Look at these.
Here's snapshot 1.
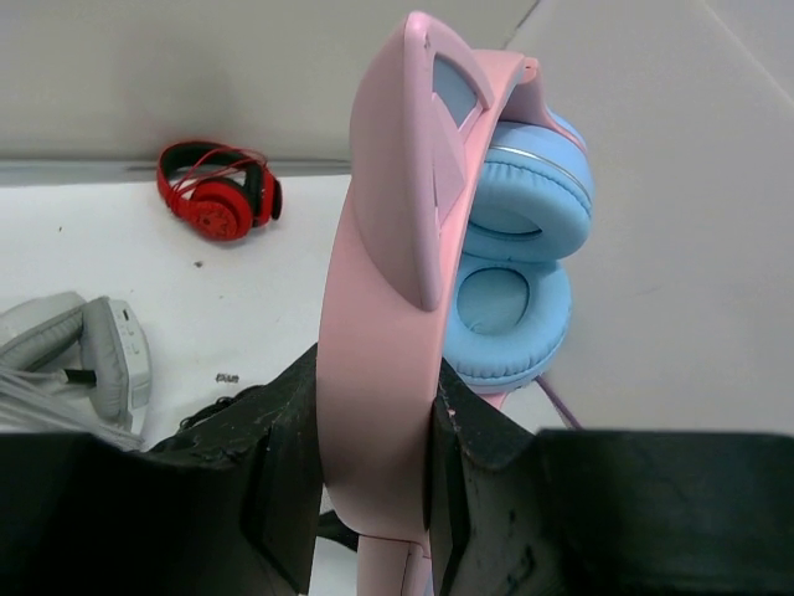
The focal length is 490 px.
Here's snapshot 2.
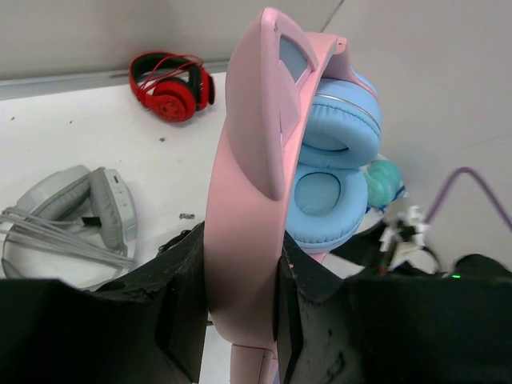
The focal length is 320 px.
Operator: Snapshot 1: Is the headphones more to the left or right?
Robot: left
